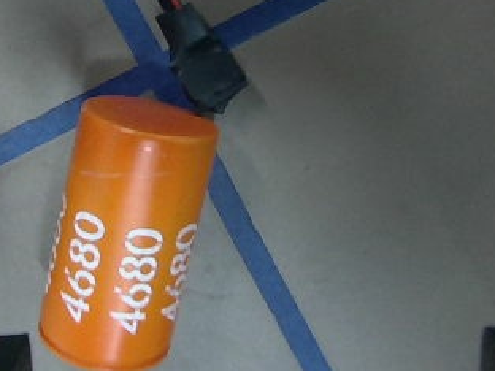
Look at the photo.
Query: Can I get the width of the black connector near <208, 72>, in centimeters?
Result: 1.9 centimeters
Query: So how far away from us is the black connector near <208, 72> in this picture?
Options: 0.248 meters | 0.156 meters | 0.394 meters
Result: 0.248 meters
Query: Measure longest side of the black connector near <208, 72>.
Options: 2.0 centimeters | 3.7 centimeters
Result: 3.7 centimeters
